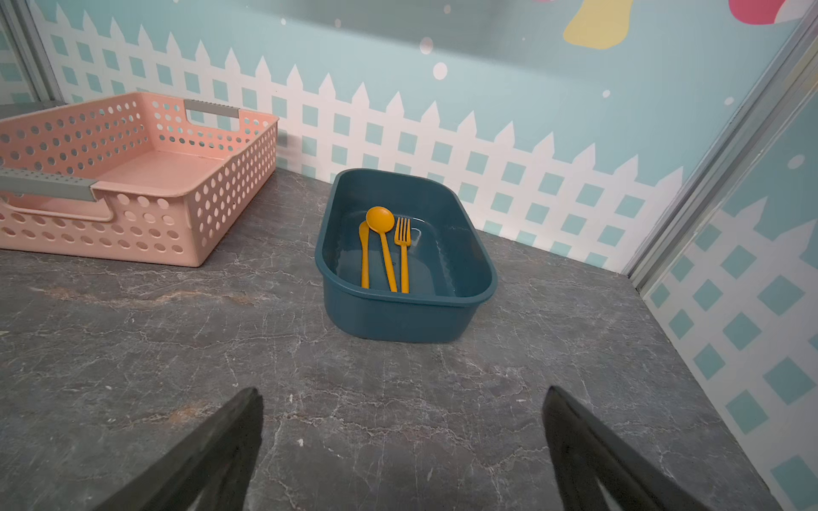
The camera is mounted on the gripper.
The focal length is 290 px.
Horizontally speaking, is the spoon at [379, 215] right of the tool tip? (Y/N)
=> N
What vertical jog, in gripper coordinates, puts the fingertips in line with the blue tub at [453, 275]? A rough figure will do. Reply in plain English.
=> The gripper should go 10 cm down.
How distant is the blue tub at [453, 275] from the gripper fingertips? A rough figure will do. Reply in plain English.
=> About 26 cm.
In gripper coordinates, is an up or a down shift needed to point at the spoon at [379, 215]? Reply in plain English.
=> You'd move down.
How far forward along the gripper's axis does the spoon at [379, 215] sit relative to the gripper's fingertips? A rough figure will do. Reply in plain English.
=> Around 31 cm to go.
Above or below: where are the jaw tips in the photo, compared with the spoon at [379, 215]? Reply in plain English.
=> In the photo, the jaw tips are below the spoon at [379, 215].
